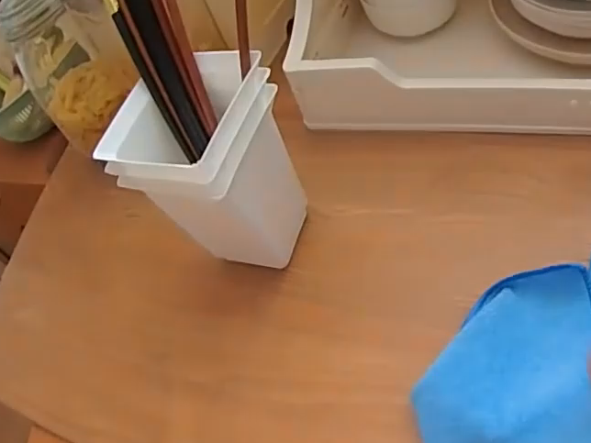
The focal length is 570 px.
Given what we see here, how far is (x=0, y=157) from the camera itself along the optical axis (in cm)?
93.8

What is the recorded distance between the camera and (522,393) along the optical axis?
0.989 ft

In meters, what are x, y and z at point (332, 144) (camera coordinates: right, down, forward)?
(0.032, -0.069, 0.508)

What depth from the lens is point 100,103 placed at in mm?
562

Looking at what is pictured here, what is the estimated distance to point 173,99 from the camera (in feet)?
1.284

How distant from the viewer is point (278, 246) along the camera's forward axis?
0.432 meters

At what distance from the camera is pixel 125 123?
0.383m

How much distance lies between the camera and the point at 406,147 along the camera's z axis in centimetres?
47.6

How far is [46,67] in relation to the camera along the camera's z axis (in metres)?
0.715

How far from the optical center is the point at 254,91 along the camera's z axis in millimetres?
360

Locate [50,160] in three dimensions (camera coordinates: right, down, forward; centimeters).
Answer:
(-42.8, -9.2, 89.7)
